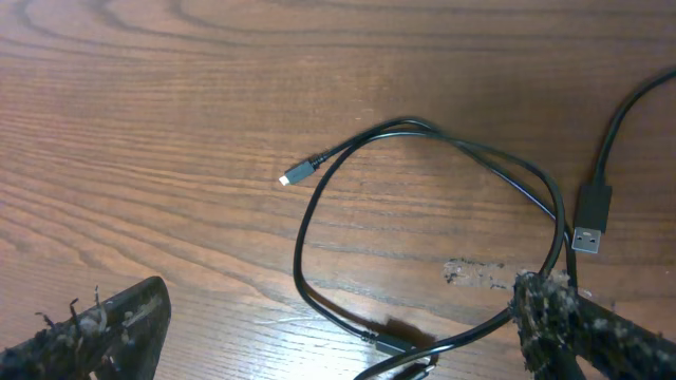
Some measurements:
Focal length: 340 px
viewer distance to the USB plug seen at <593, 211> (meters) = 0.193
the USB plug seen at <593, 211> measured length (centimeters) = 3.9
